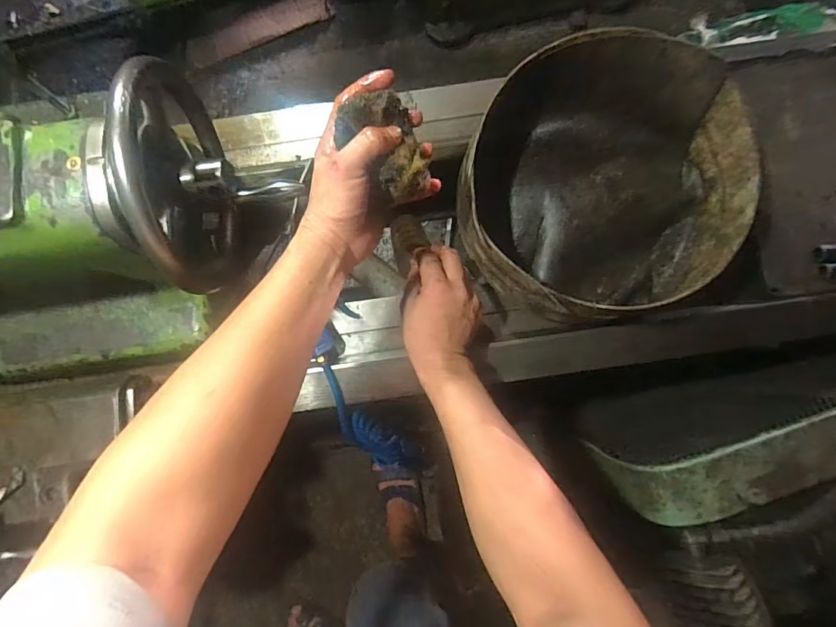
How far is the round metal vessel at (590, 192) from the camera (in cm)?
53.9
